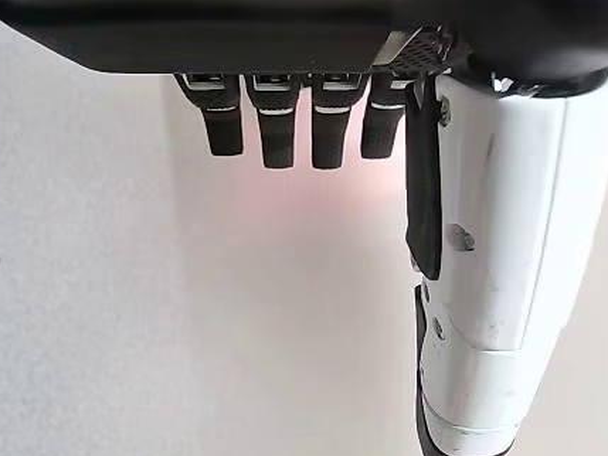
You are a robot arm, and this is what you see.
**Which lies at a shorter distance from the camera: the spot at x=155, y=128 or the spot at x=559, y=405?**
The spot at x=155, y=128.

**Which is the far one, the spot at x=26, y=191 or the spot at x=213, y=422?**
The spot at x=213, y=422.

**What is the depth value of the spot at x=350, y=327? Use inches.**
32.6 inches.

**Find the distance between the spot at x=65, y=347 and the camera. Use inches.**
16.3 inches.

